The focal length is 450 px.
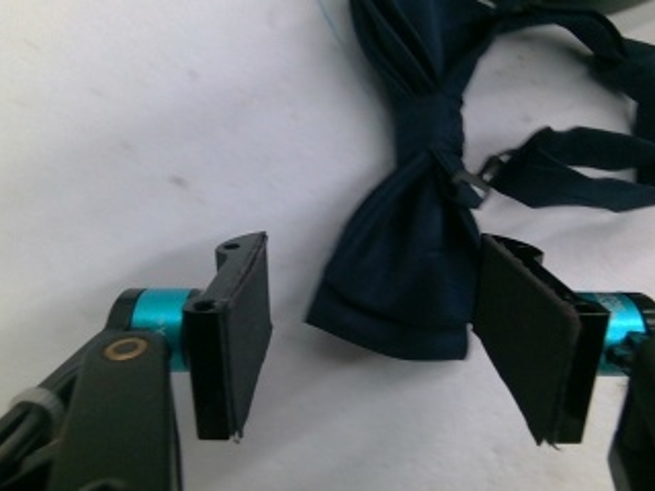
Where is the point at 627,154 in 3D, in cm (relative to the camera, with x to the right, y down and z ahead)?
(8.1, -2.5, 11.9)

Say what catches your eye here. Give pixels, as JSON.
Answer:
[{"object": "bow tie", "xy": [416, 246]}]

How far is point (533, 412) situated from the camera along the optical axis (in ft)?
0.24

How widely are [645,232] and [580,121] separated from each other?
0.04 metres

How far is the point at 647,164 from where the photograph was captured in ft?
0.43

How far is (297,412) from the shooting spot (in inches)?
4.60

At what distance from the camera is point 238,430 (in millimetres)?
74

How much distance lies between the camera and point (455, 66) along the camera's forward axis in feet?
0.38

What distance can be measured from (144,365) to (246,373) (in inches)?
0.84

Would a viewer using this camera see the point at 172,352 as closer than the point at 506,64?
Yes

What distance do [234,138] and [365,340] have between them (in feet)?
0.22

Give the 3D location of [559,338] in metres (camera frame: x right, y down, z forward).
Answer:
(0.035, 0.014, 0.067)

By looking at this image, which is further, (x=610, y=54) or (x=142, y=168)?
(x=610, y=54)

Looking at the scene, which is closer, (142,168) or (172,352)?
(172,352)

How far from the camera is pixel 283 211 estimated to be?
0.408 ft

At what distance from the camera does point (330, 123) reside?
0.13 metres

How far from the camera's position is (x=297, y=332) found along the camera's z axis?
0.394ft

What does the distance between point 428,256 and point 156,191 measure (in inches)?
2.88
